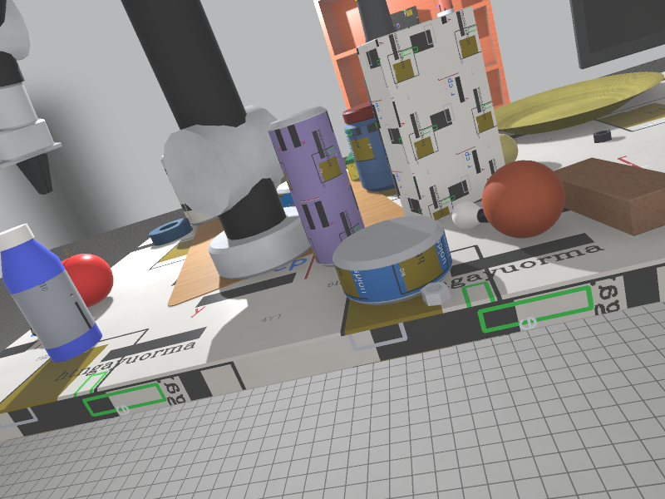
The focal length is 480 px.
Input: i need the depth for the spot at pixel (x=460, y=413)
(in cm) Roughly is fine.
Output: 116 centimeters.
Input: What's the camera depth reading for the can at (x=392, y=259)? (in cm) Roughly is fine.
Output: 32 centimeters.
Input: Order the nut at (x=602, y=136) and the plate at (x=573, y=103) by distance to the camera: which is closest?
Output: The nut.
